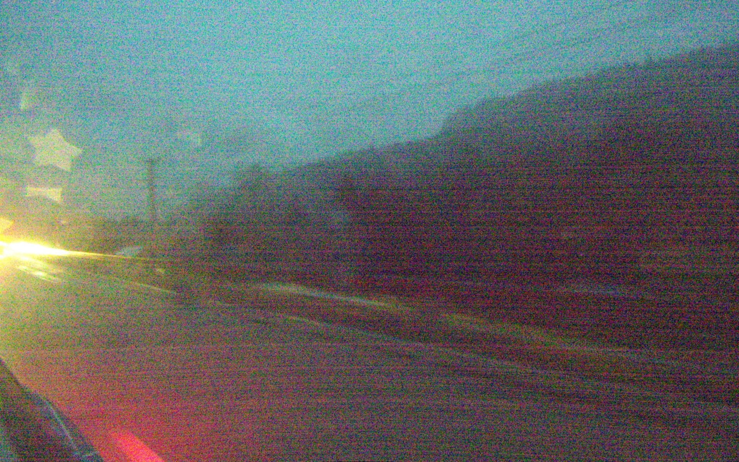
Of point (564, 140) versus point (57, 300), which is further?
point (564, 140)

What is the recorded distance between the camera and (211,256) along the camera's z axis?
44.9 m

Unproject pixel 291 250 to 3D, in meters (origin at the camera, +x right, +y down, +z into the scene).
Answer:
(-5.46, 1.51, 29.26)

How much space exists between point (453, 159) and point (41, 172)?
19789mm

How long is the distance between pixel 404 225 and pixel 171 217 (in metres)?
33.5

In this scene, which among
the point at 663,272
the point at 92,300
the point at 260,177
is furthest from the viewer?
the point at 260,177

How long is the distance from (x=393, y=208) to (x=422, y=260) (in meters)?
4.27

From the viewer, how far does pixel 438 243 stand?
22.4 meters

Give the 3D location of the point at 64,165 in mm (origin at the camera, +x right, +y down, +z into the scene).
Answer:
(-2878, -598, 3691)

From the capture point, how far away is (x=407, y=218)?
22388 mm

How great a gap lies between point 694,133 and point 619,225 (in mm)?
11042

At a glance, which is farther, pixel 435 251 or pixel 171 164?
pixel 435 251

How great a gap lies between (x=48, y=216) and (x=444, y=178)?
196ft

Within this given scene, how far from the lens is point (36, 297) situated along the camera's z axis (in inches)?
388

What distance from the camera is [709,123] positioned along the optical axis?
1928 centimetres

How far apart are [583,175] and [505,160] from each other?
180 inches

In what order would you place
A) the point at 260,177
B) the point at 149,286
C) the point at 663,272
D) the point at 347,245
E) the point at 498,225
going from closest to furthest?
1. the point at 149,286
2. the point at 663,272
3. the point at 498,225
4. the point at 347,245
5. the point at 260,177

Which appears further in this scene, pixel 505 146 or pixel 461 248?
pixel 461 248

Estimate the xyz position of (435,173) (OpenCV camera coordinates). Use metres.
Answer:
(4.68, -3.56, 25.09)

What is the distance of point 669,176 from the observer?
15274mm

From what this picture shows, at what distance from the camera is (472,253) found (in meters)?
19.6

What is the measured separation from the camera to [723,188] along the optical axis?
13.1 meters

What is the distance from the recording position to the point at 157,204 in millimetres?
24256
